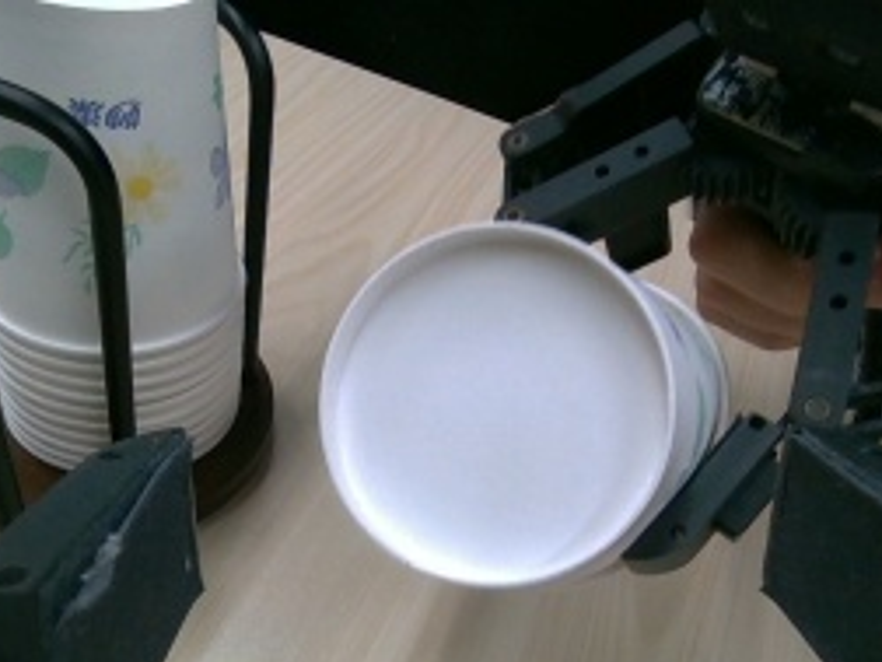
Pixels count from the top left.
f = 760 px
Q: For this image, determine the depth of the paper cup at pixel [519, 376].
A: 109 mm, roughly.
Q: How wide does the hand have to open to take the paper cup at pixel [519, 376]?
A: I'd say 53 mm.
